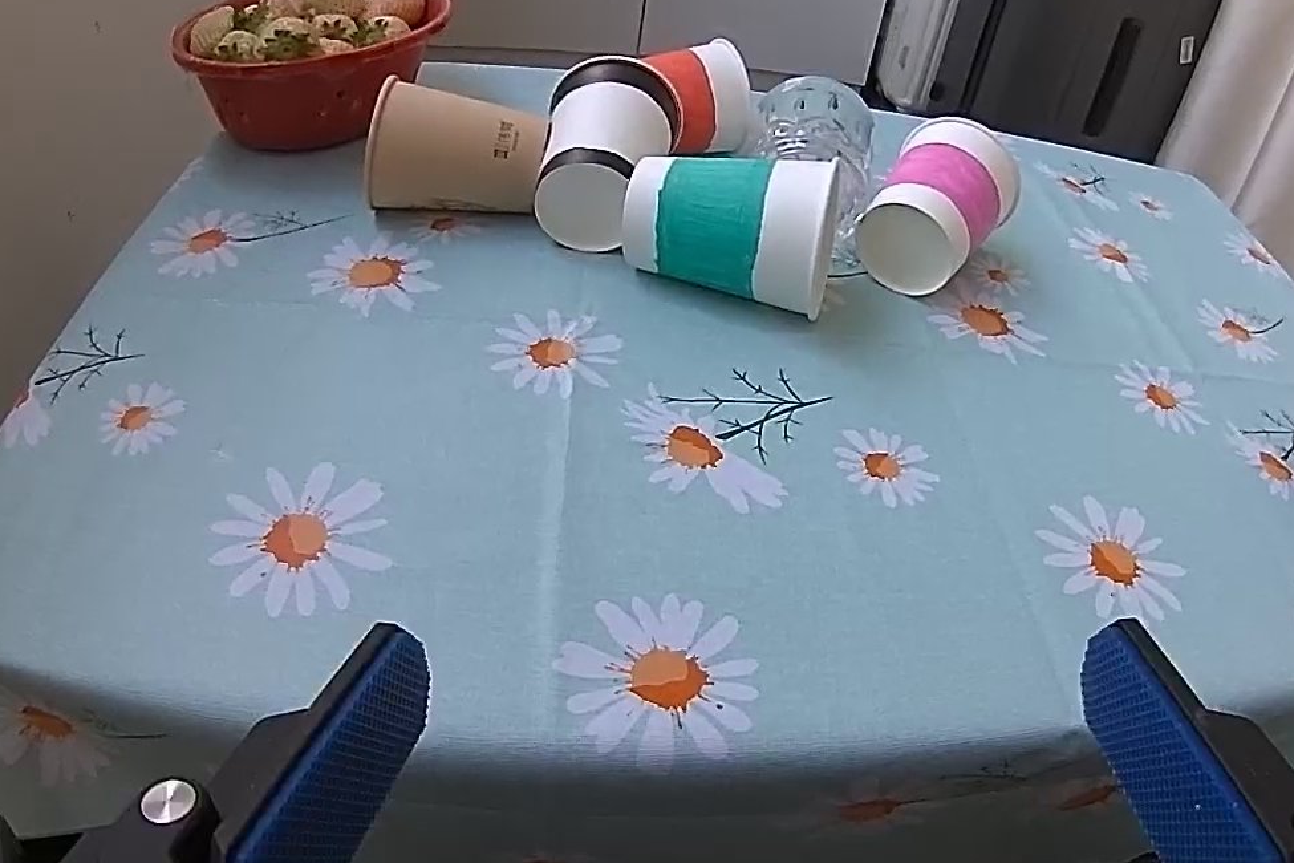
If this image had been mistakenly mirrored left-to-right, on which side of the pink-banded cup at (942, 198) would the red-banded cup at (698, 93) appear, right or left?
Answer:
right
If you flipped this picture across its horizontal axis, on which side of the tan paper cup at (438, 148) would the pink-banded cup at (942, 198) be: left or right?
Answer:
right
Should the camera swing right or left to bring the tan paper cup at (438, 148) toward the centre of the view?
Answer:
left
